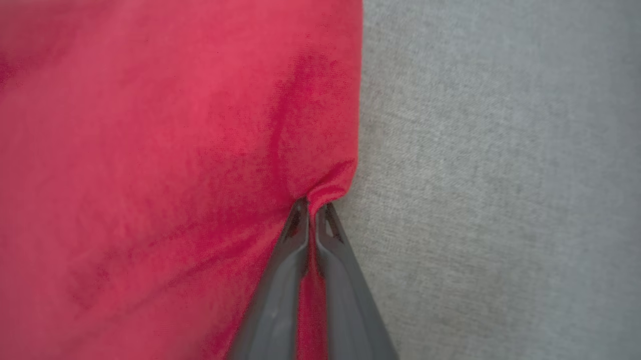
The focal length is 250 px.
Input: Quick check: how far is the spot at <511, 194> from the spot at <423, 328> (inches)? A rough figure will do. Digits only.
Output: 3
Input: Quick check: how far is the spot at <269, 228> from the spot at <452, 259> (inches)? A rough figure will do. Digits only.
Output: 3
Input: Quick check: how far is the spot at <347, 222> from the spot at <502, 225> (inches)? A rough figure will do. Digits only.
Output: 3
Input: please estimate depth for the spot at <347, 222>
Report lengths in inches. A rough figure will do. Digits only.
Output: 4
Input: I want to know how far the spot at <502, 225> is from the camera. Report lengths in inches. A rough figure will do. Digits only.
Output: 4
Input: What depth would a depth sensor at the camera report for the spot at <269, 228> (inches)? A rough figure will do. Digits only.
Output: 4
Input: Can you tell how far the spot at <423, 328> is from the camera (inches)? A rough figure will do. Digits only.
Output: 4
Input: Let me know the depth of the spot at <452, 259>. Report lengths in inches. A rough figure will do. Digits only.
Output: 4
